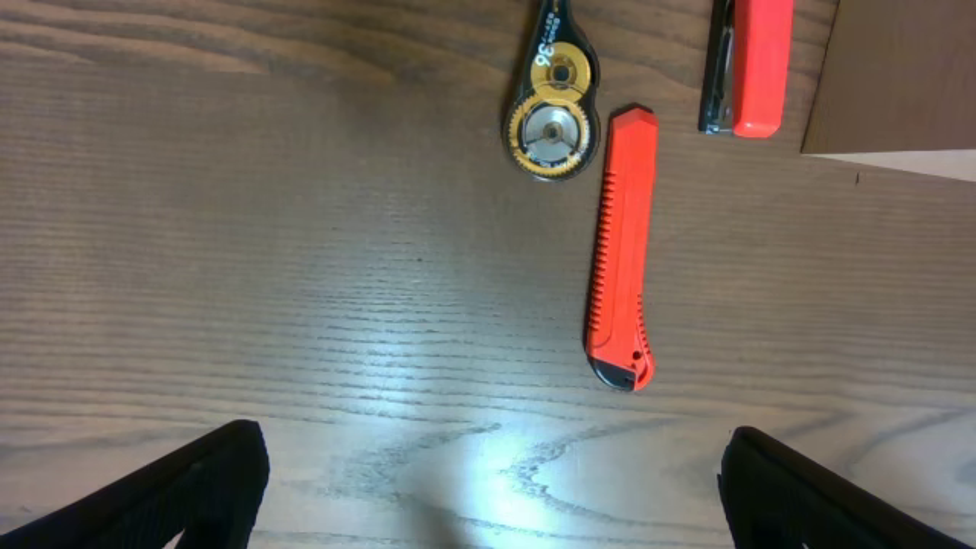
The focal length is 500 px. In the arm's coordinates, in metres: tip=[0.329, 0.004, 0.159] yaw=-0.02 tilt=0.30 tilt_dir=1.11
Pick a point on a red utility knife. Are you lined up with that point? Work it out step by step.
Red utility knife: pixel (618, 349)
Spot straight below the gripper: (447, 278)
Error right in the picture ≈ 0.090 m
Error up in the picture ≈ -0.037 m
Picture right, in the arm's axes = (cos(yaw), sin(yaw)) = (cos(-0.02), sin(-0.02)) = (1.000, -0.020)
Picture up, in the arm's axes = (-sin(yaw), cos(yaw)) = (0.020, 1.000)
Move = error right * picture right + error up * picture up = 0.090 * (1.000, -0.020) + (-0.037) * (0.020, 1.000) = (0.089, -0.039) m
Target = tip + move = (0.329, 0.004) + (0.089, -0.039) = (0.418, -0.035) m
Length of the move = sqrt(0.089^2 + (-0.039)^2) = 0.097 m
Lined up (within 0.02 m)? 0.097 >= 0.02, so no
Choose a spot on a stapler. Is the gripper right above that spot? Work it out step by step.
Stapler: pixel (748, 61)
Spot straight below the gripper: (447, 278)
Error right in the picture ≈ 0.130 m
Error up in the picture ≈ 0.104 m
Picture right, in the arm's axes = (cos(yaw), sin(yaw)) = (cos(-0.02), sin(-0.02)) = (1.000, -0.020)
Picture up, in the arm's axes = (-sin(yaw), cos(yaw)) = (0.020, 1.000)
Move = error right * picture right + error up * picture up = 0.130 * (1.000, -0.020) + 0.104 * (0.020, 1.000) = (0.132, 0.101) m
Target = tip + move = (0.329, 0.004) + (0.132, 0.101) = (0.461, 0.105) m
Length of the move = sqrt(0.132^2 + 0.101^2) = 0.166 m
Lined up (within 0.02 m)? 0.166 >= 0.02, so no
